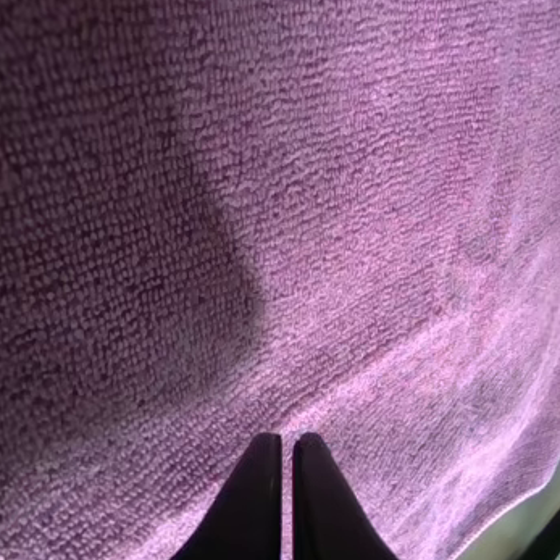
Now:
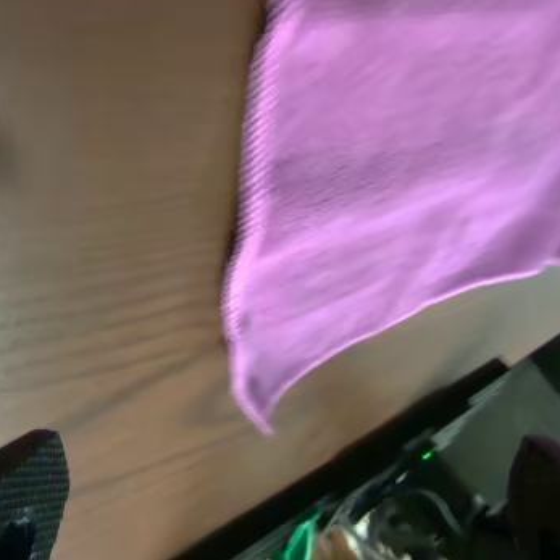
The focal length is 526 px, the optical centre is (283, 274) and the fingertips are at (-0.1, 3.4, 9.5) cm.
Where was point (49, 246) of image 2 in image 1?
out of view
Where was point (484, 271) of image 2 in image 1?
[501, 498]
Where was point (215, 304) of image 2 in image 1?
out of view
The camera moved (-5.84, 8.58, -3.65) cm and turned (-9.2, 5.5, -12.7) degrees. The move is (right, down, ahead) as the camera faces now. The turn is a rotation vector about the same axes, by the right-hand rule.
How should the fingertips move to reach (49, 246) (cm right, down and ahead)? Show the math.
Same point in image 1: out of view, so can't triangulate
Depth ≈ 12.8 cm
Right of the camera = (x − centre x) × depth ÷ focal length = (49 − 283) × 12.8 ÷ 526 = -5.7 cm
Down from the camera = (y − centre y) × depth ÷ focal length = (246 − 274) × 12.8 ÷ 526 = -0.7 cm
From the fingertips = (right, down, depth) − fingertips = (-5.7, -0.7, 12.8) − (-0.1, 3.4, 9.5) = (-5.6, -4.1, 3.3) cm
Is that point where the fingertips would close? no
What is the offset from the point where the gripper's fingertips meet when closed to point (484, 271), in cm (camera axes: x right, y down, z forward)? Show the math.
Same point in image 1: (501, 498)
Lens distortion: small
With the camera's turn undone = (501, 498) rotated by (9.2, -5.5, 12.7) degrees = (393, 432)
Shift in y = 432 − 271 = 161 px
Pixels from centre = 432 − 274 = 158 px
Depth = (focal length × move down − pixels from centre × move ahead) ÷ shift = (526 × 8.58 − 158 × (-3.65)) ÷ 161 = (4513.08 − (-576.7)) ÷ 161 = 5089.78 ÷ 161 = 31.6 cm
Right of the camera = (x − centre x) × depth ÷ focal length = (484 − 283) × 31.6 ÷ 526 = 12.1 cm
Down from the camera = (y − centre y) × depth ÷ focal length = (271 − 274) × 31.6 ÷ 526 = -0.2 cm
From the fingertips = (right, down, depth) − fingertips = (12.1, -0.2, 31.6) − (-0.1, 3.4, 9.5) = (12.2, -3.6, 22.1) cm
Is that point where the fingertips would close? no
